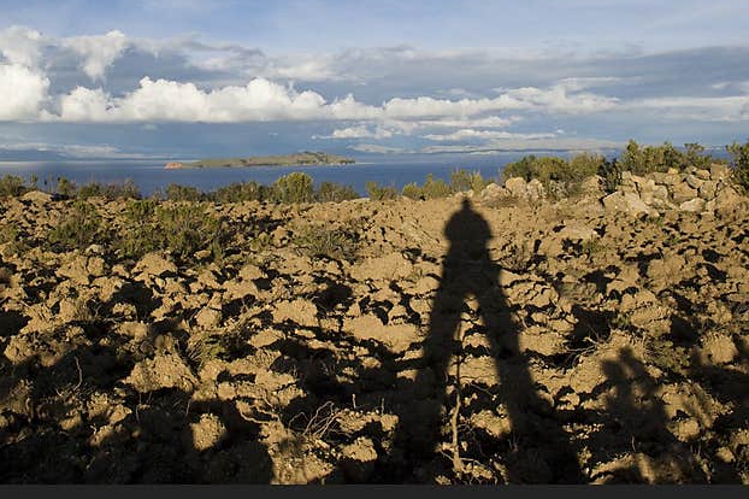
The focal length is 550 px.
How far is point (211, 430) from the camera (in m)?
3.771
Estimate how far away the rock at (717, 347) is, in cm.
491.4
